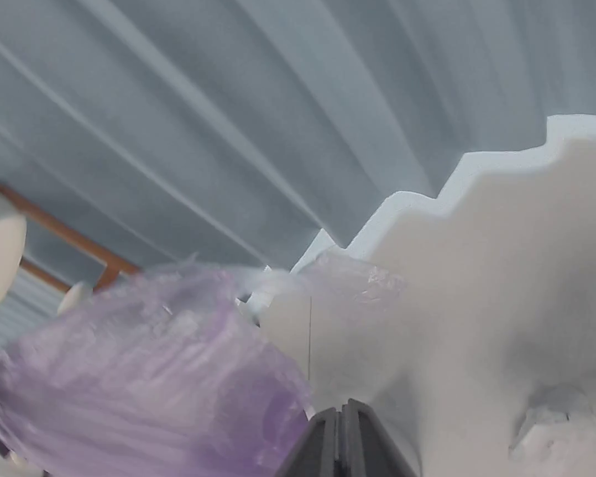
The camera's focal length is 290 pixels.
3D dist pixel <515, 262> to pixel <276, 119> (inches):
17.9
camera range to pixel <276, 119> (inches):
19.0
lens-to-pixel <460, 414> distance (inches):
11.7
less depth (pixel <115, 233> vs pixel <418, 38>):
pixel <418, 38>
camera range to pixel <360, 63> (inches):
15.6
